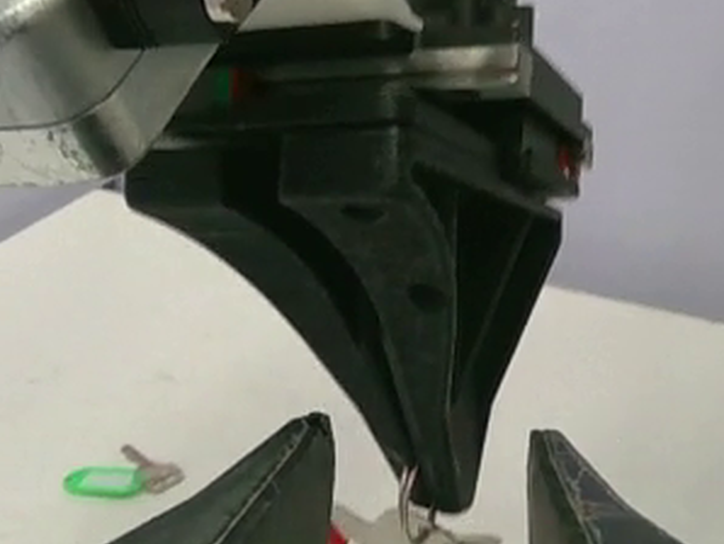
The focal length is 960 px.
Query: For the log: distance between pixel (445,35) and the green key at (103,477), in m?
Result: 0.481 m.
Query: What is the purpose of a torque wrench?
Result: A torque wrench is used to tighten a fastener to a specified torque.
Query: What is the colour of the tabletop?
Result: White.
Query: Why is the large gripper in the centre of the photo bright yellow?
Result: It is black, not yellow.
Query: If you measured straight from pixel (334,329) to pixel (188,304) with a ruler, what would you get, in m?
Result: 0.575 m.
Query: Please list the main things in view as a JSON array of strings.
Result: ["black robotic gripper", "dark gripper fingers at the lower edge", "metallic robot part", "key with a green tag", "metal ring", "partly hidden red object", "white tabletop"]
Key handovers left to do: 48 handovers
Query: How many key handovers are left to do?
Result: There are 48 handovers left to do.
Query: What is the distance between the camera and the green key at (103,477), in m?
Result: 0.579 m.
